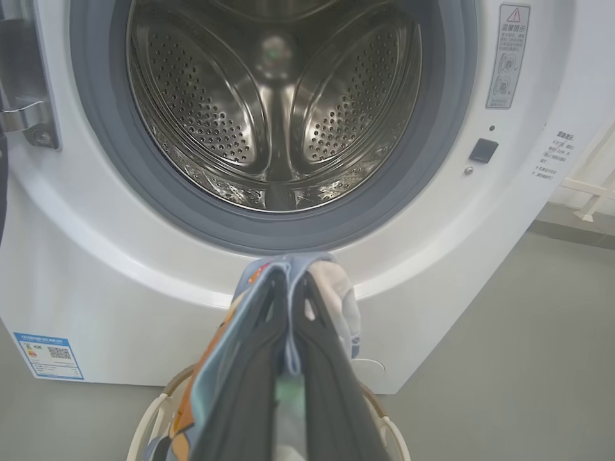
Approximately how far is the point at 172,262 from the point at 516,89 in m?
0.374

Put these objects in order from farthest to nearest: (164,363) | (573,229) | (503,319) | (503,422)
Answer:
(573,229) → (503,319) → (503,422) → (164,363)

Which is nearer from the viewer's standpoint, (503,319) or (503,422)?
(503,422)

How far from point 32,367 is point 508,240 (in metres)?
0.622

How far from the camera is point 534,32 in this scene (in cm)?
24.6

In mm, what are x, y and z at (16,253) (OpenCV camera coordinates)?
(-288, 23, 298)

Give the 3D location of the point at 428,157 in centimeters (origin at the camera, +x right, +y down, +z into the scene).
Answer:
(11.6, -7.0, 30.3)

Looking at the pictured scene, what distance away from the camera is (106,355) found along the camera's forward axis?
40.0 cm

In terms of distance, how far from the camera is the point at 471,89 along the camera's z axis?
272mm

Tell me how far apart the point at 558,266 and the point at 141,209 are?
133.6cm

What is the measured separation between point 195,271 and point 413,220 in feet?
0.814

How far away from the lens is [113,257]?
319mm

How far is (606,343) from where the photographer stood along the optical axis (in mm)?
840

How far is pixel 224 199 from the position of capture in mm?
339

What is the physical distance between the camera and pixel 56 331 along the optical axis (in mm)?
368

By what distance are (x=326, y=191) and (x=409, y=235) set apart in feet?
0.342

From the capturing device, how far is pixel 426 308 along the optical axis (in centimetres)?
42.3

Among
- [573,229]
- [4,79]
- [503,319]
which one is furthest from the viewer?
[573,229]

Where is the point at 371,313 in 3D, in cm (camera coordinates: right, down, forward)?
(8.3, 10.8, 41.5)

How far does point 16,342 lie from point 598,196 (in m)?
1.840

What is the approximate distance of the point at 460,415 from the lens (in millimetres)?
574

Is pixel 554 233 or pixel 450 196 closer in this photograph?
pixel 450 196

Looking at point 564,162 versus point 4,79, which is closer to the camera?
point 4,79
